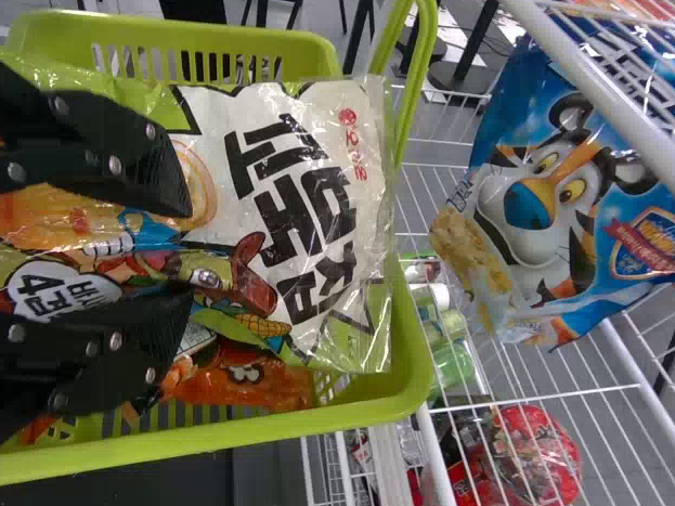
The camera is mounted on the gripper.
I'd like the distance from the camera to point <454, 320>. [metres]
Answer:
Around 0.708m.
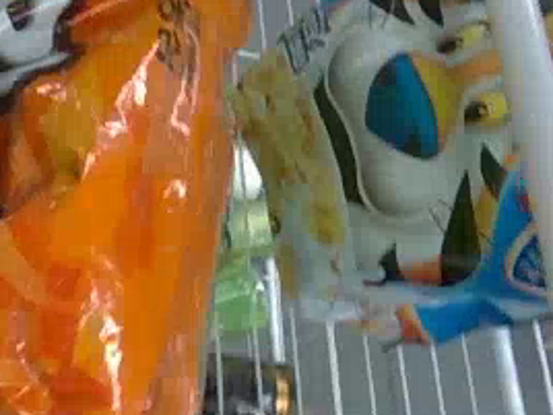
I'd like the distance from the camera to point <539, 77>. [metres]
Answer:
Around 0.206m.
